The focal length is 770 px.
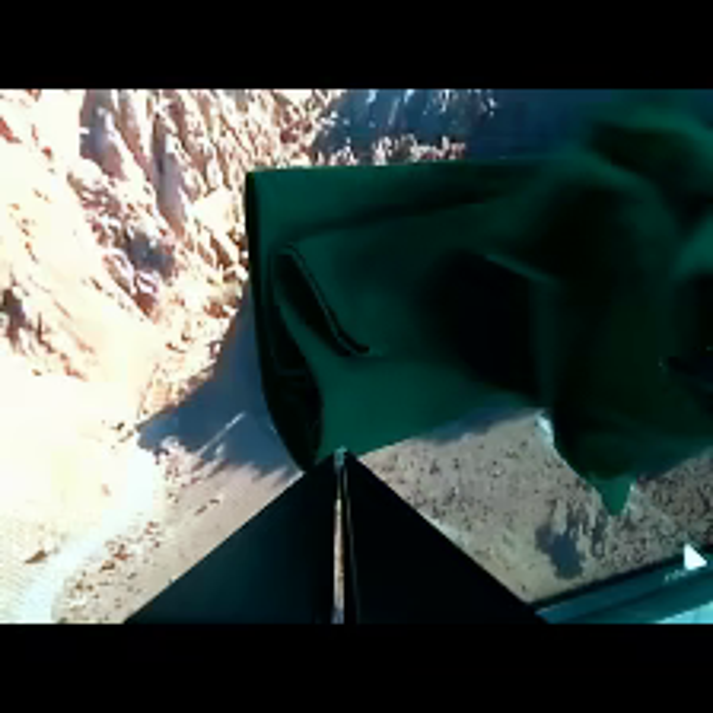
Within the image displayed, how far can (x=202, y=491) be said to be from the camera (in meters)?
0.352

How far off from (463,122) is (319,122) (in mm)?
69

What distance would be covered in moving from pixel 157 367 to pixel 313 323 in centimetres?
7.0

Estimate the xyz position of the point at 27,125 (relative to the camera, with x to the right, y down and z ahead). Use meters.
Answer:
(-0.114, -0.091, 0.286)

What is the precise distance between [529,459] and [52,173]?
0.938 ft

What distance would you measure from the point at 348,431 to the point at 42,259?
0.151 m

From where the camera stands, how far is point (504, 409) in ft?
1.350

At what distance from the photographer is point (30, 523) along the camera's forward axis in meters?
0.326

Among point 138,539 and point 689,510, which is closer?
point 138,539

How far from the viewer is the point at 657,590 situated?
48.9 centimetres

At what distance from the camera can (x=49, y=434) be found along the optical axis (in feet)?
1.053

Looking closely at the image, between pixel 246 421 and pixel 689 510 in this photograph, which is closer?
pixel 246 421

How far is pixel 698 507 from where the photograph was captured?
49.1 centimetres

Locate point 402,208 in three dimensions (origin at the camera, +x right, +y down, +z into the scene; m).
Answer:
(0.031, -0.071, 0.339)

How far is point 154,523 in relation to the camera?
34.7cm

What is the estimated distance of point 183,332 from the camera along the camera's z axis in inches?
12.91

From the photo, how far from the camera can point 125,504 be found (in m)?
0.340

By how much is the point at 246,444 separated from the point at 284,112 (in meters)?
0.148

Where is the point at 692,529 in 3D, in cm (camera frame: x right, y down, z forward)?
(23.3, 10.5, 49.5)

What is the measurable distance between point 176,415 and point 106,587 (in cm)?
8.5

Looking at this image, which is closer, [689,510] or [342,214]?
[342,214]
